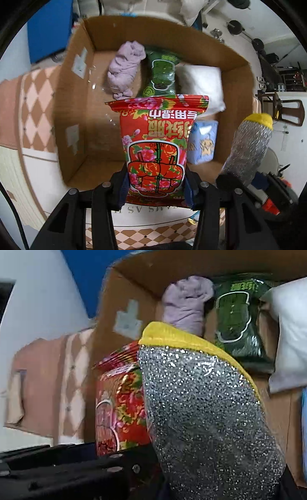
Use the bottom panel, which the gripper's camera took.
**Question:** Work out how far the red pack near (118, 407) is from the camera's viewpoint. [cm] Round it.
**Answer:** 17 cm

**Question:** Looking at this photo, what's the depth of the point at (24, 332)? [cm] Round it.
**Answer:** 81 cm

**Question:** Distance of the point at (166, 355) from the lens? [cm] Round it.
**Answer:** 10 cm

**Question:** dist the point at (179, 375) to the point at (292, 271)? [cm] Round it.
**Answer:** 23 cm

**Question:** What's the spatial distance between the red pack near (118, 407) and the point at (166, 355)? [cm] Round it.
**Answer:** 8 cm

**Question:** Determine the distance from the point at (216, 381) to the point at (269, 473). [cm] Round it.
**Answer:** 4 cm

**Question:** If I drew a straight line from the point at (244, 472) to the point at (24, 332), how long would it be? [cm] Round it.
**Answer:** 88 cm

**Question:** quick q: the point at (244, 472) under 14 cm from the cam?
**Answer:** Yes

